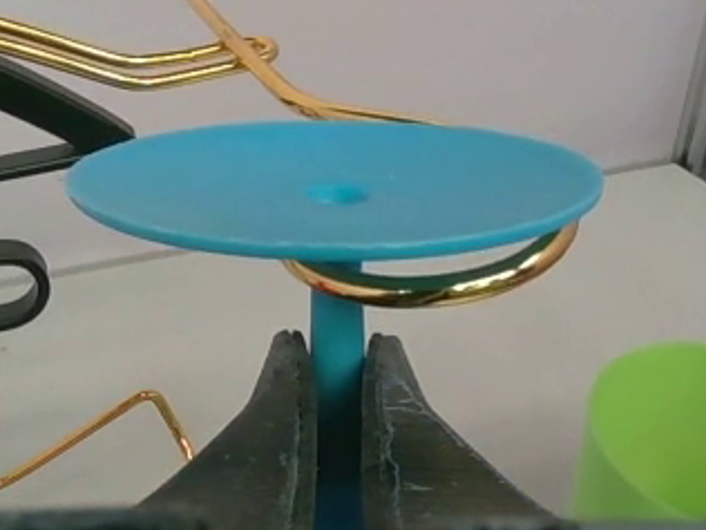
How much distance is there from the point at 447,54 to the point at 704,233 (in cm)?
25.2

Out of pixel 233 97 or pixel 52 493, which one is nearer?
pixel 52 493

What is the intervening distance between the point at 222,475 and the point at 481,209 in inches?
2.03

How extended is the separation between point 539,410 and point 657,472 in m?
0.210

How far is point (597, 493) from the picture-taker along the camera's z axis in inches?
10.12

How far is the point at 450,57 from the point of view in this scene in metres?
0.682

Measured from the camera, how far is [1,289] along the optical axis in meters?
0.604

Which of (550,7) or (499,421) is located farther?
(550,7)

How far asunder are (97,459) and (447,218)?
40.0 cm

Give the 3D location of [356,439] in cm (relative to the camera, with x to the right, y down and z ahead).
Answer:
(0.0, 2.5, 12.4)

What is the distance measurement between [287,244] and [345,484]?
0.130 ft

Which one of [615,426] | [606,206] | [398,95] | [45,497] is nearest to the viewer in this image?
[615,426]

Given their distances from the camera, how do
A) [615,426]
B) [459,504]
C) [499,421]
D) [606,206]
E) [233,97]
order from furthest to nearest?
1. [606,206]
2. [233,97]
3. [499,421]
4. [615,426]
5. [459,504]

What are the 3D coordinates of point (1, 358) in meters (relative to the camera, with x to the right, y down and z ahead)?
(-0.217, 0.058, 0.537)

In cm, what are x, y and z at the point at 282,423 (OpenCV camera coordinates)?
(-0.8, 1.9, 10.5)

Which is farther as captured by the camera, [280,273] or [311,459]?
[280,273]

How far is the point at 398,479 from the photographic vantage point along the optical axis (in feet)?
0.288

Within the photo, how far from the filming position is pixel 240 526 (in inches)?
2.92

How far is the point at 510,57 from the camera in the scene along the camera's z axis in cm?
70.4

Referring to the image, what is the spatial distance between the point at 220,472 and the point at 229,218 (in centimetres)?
3.4

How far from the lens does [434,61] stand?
0.678m

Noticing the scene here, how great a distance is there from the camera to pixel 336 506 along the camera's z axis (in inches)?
4.81

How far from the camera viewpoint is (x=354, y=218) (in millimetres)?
115
